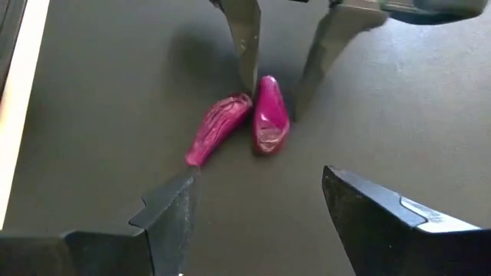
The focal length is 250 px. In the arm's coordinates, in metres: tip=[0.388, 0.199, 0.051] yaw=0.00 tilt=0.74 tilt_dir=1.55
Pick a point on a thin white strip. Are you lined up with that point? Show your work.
Thin white strip: at (14, 103)
Where the gripper would land if it went straight down: (259, 203)
Offset right in the picture: about -0.180 m
Offset up in the picture: about 0.069 m
Picture right, in the arm's axes = (cos(yaw), sin(yaw)) = (cos(0.00), sin(0.00)) = (1.000, 0.000)
Picture up, in the arm's axes = (-sin(yaw), cos(yaw)) = (0.000, 1.000)
Move = offset right * picture right + offset up * picture up = -0.180 * (1.000, 0.000) + 0.069 * (0.000, 1.000) = (-0.180, 0.069) m
New position = tip + move = (0.388, 0.199) + (-0.180, 0.069) = (0.208, 0.268) m
Distance to move = sqrt((-0.180)^2 + 0.069^2) = 0.193 m
Lined up (within 0.02 m)? 0.193 >= 0.02, so no
